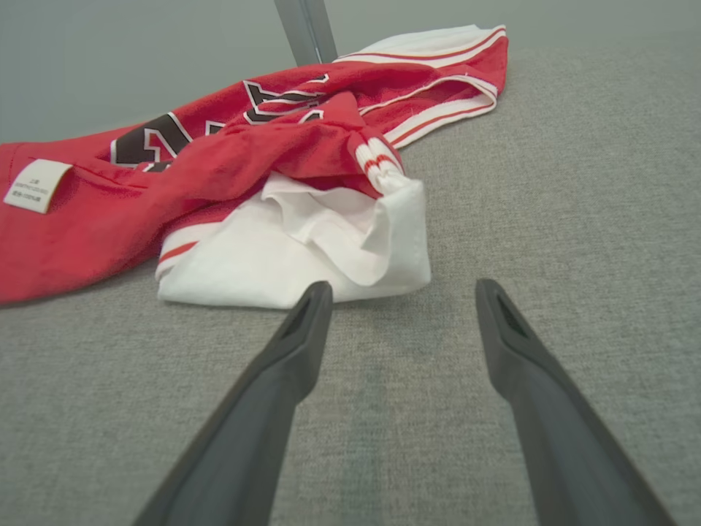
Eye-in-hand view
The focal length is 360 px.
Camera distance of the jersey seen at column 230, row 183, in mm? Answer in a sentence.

From where the picture was taken, the jersey seen at column 230, row 183 is about 168 millimetres away.

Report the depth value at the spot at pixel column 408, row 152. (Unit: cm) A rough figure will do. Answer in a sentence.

The spot at pixel column 408, row 152 has a depth from the camera of 22 centimetres.

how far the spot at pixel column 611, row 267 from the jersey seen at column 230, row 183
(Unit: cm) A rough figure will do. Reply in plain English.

Straight-line distance, the spot at pixel column 611, row 267 to the jersey seen at column 230, row 183: 17 centimetres.

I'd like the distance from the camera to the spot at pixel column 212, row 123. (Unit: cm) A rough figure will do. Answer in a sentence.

In this image, the depth of the spot at pixel column 212, row 123 is roughly 27 centimetres.

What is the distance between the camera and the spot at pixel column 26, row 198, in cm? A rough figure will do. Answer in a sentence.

The spot at pixel column 26, row 198 has a depth from the camera of 21 centimetres.

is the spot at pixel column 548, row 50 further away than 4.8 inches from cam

yep

